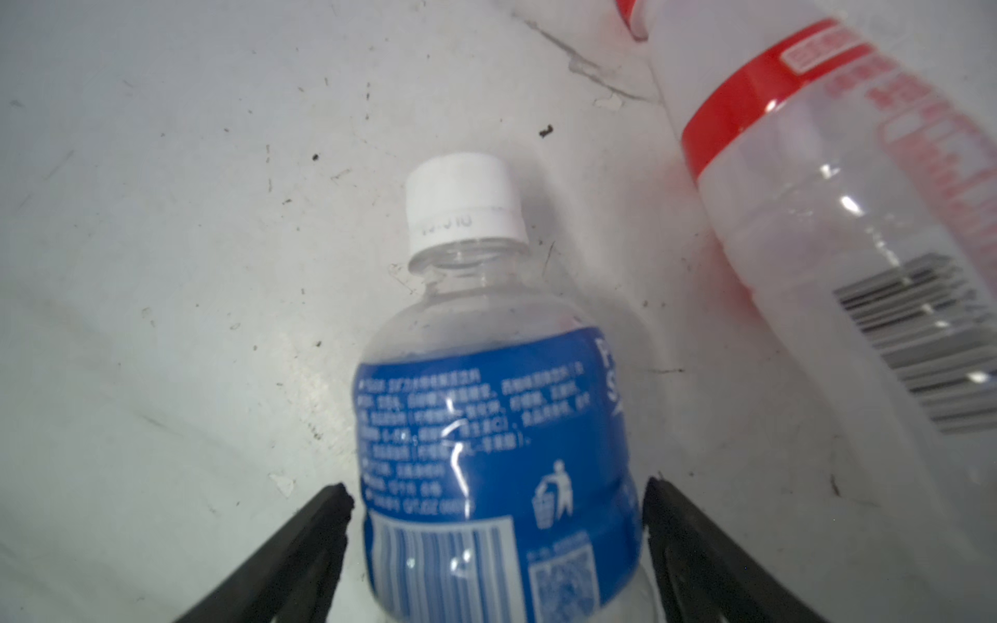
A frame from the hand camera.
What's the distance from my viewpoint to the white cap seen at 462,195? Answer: about 3.1 in
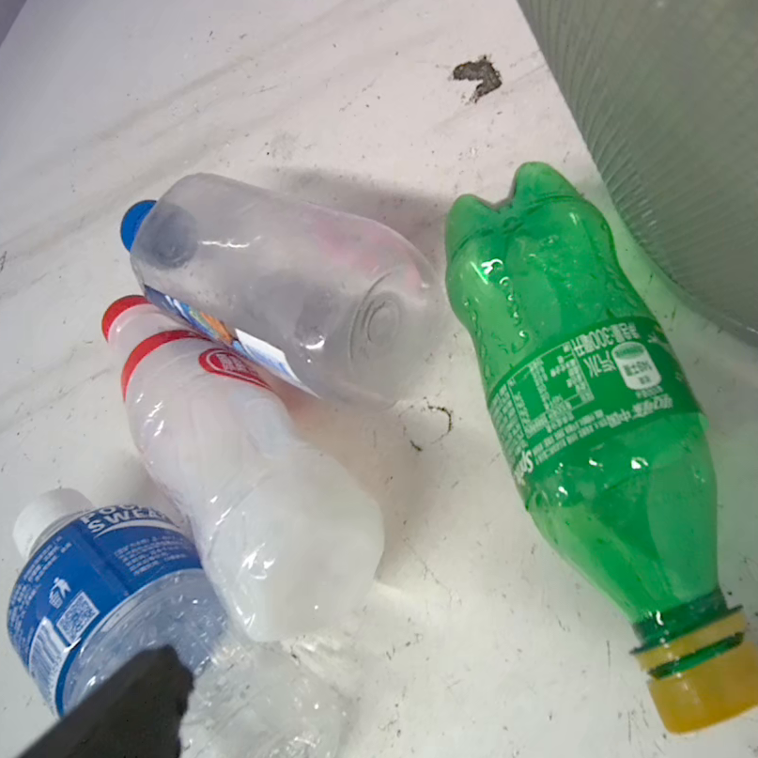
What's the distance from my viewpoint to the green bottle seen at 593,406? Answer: about 6.8 in
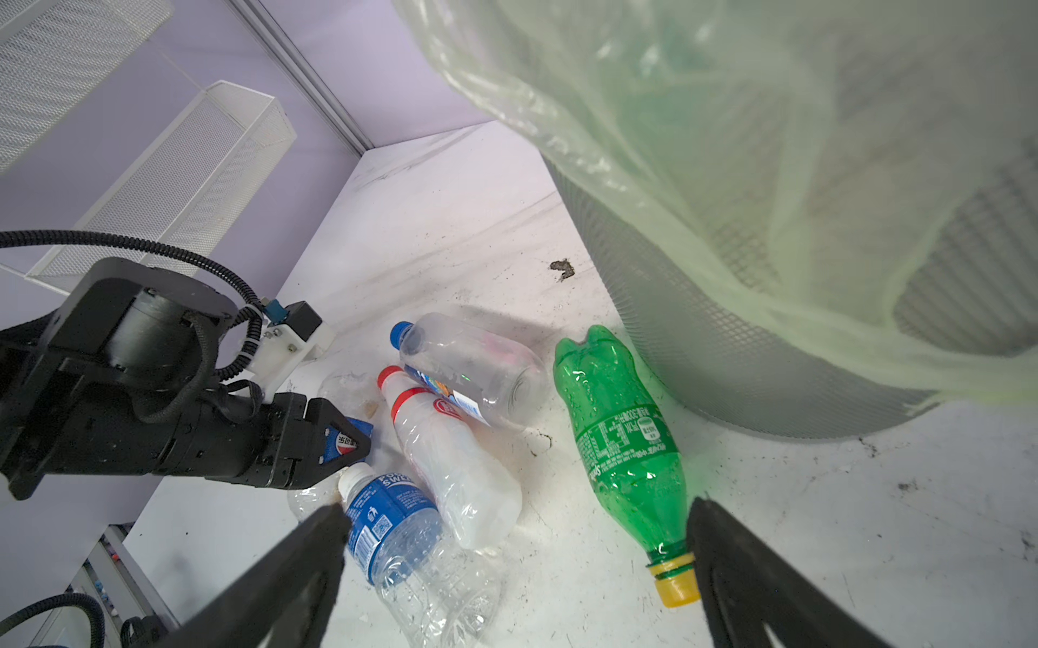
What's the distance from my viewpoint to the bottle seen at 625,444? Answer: about 8.7 in
